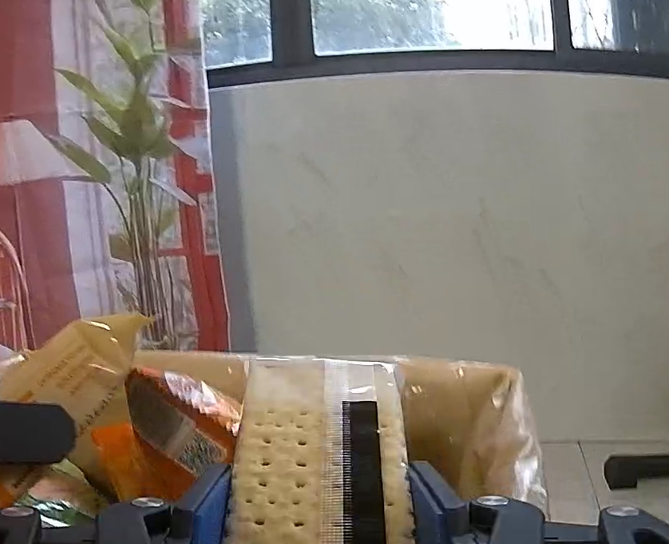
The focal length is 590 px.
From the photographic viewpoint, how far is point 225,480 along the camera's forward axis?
115 millimetres

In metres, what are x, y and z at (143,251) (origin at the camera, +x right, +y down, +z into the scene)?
(-0.414, -0.050, 1.254)

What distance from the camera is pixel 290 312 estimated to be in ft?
5.331

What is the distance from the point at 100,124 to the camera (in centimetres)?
114.1

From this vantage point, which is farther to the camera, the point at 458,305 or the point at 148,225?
the point at 458,305

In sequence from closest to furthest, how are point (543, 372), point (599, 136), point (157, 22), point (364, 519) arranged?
1. point (364, 519)
2. point (157, 22)
3. point (599, 136)
4. point (543, 372)

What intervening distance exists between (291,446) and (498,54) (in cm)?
155.4

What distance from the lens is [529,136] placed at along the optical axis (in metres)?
1.396

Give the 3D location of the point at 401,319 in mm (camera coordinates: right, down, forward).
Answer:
(177, 125, 1562)

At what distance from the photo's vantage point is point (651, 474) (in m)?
1.293

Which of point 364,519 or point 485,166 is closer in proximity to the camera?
point 364,519

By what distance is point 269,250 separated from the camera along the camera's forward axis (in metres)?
1.603

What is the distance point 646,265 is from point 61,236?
1.367 metres

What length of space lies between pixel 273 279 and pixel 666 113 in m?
1.129

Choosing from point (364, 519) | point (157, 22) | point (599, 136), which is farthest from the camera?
point (599, 136)

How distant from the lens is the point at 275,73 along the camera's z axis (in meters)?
1.616

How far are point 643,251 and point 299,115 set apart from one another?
945 mm

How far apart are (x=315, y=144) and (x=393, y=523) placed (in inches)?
57.53

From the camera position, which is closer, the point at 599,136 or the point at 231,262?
the point at 599,136

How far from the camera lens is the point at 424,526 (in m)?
0.104

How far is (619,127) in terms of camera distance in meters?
1.334

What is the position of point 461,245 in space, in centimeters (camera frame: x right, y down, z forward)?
(31.9, -6.9, 148.8)

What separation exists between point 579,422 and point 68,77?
59.51 inches
